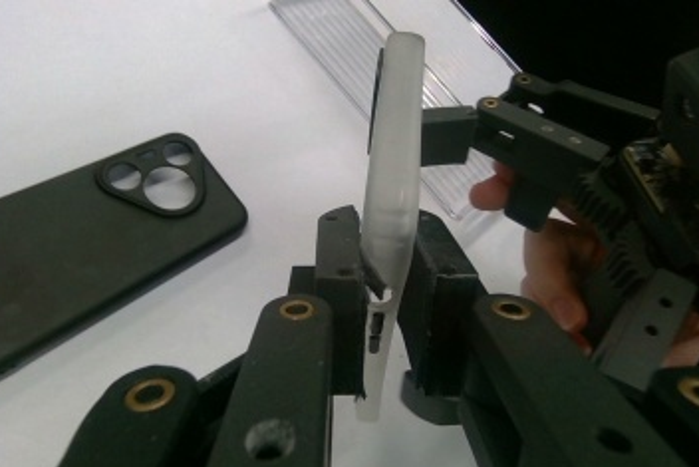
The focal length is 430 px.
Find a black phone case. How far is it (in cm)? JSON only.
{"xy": [40, 259], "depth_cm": 20.9}
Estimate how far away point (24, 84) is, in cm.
25.5
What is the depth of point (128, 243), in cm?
22.8
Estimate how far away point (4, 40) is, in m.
0.26
